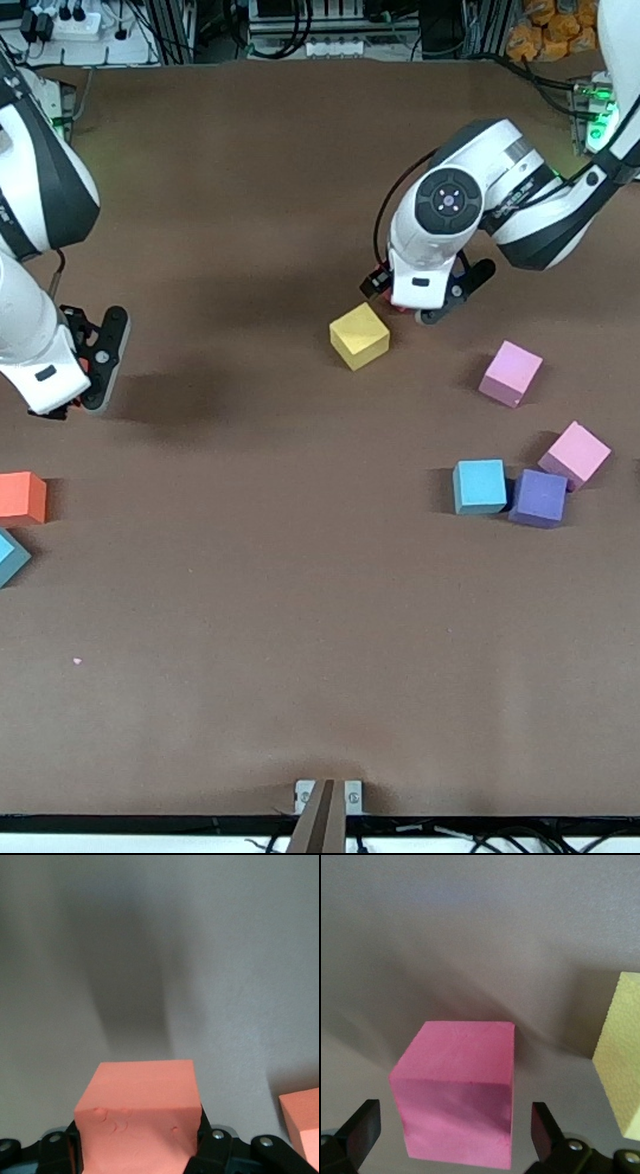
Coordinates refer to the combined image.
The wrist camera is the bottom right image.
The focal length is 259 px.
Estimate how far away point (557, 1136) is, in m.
0.115
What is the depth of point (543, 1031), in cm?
16.2
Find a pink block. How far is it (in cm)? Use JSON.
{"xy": [457, 1091], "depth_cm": 11.8}
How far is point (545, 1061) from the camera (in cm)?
17.1
